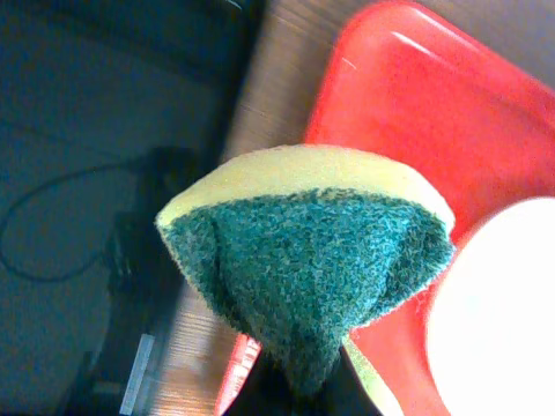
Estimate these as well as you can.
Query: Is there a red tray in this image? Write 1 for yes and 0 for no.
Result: 1
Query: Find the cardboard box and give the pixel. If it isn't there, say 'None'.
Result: None
